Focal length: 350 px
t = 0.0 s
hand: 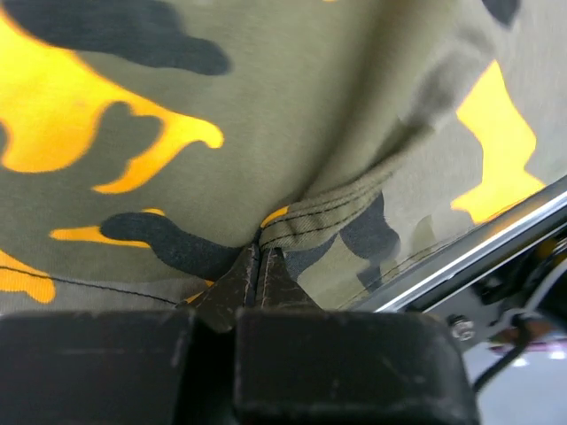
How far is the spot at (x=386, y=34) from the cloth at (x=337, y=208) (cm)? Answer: 6.6 cm
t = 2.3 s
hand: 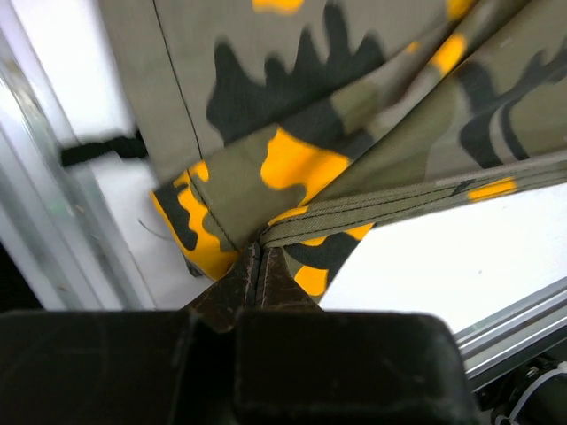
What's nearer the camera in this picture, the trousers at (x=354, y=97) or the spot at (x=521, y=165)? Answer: the trousers at (x=354, y=97)
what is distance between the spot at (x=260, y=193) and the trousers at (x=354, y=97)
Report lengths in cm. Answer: 6.8 cm
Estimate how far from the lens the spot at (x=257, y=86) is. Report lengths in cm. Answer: 16.3 cm
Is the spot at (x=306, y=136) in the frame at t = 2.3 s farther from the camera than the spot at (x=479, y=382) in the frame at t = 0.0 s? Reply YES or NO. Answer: NO
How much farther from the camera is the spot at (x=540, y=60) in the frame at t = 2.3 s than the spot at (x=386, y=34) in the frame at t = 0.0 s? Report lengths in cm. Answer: 8.1 cm
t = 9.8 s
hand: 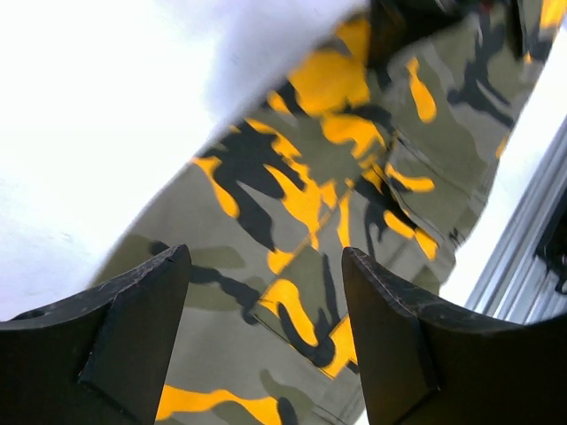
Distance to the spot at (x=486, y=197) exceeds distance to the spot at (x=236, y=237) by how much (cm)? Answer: 9.5 cm
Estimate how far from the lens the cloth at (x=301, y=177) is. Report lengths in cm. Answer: 28.7 cm
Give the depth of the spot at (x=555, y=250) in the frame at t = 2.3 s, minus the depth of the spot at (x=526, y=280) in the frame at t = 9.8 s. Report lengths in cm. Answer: -13.5 cm
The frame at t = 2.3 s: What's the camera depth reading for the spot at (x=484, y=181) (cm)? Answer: 21.0 cm
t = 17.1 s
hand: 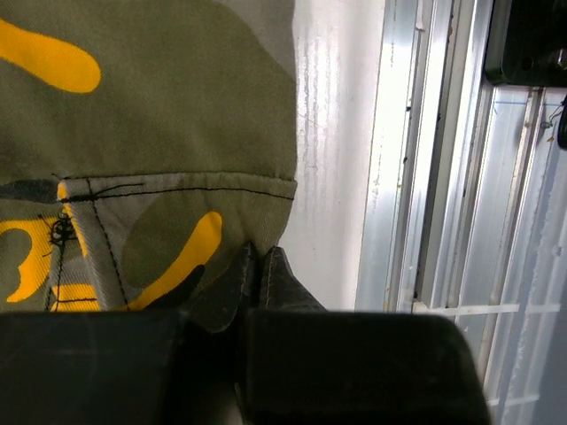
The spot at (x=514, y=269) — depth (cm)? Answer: 20.4 cm
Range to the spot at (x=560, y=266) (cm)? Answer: 20.9 cm
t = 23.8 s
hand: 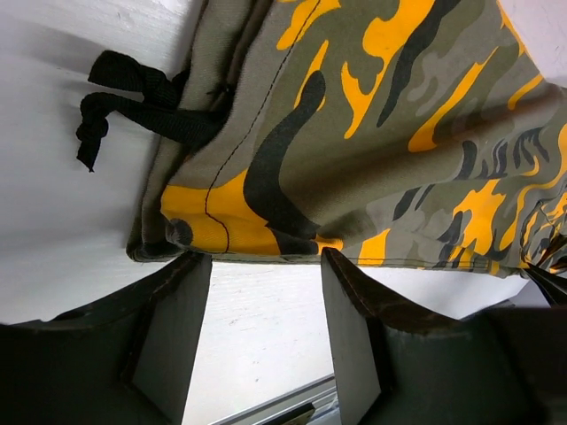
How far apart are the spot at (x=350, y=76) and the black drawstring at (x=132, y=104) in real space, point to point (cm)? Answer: 9.9 cm
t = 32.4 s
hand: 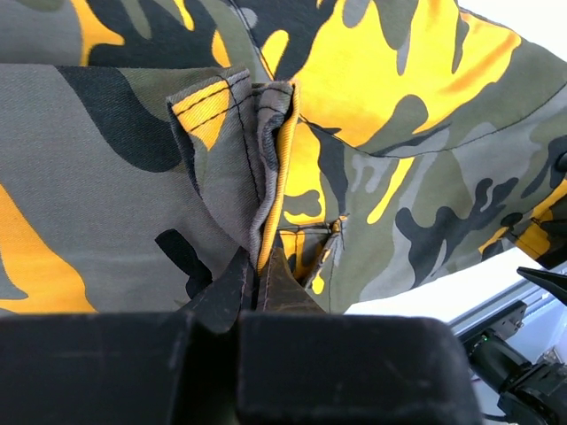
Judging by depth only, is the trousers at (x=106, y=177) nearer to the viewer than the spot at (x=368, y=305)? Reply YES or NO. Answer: YES
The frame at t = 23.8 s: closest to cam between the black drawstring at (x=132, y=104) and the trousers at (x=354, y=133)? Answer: the black drawstring
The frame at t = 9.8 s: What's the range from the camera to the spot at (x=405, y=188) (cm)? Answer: 30.9 cm
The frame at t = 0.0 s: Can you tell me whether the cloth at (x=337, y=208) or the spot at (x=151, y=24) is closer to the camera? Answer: the spot at (x=151, y=24)
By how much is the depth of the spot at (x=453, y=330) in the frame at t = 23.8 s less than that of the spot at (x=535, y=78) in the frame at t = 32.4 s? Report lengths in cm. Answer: 20.1 cm
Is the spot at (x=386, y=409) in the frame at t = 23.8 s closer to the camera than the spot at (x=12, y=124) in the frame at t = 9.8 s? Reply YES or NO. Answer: YES
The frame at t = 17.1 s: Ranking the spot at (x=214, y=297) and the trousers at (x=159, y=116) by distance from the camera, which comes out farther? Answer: the trousers at (x=159, y=116)
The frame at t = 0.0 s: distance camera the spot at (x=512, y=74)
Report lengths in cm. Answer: 14.2 cm
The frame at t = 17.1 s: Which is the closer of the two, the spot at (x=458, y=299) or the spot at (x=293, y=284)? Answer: the spot at (x=293, y=284)
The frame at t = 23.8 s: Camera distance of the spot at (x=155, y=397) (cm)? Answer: 8.5 cm
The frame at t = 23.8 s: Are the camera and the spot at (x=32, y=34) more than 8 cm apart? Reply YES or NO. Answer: YES
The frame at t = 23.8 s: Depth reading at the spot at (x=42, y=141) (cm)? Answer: 11.2 cm
